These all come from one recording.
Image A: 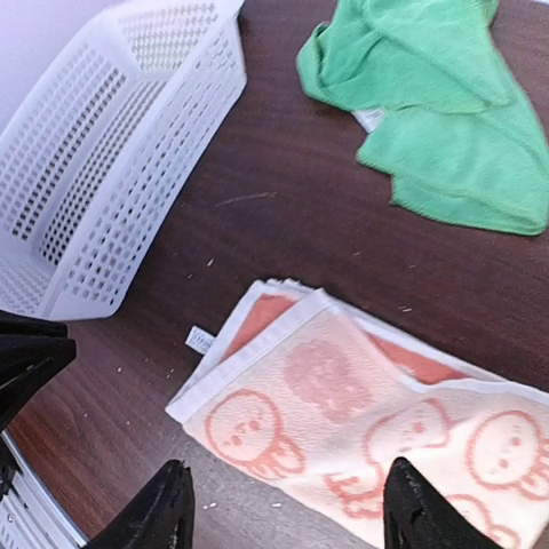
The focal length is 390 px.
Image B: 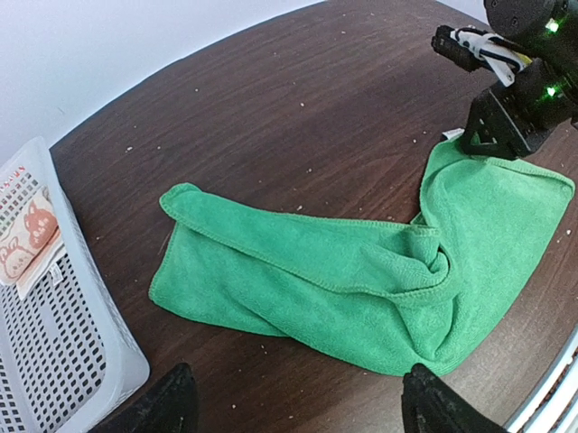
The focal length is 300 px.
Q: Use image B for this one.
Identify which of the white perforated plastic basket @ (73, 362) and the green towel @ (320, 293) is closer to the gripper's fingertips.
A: the green towel
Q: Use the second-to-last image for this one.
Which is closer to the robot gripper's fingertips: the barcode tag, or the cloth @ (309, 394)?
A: the cloth
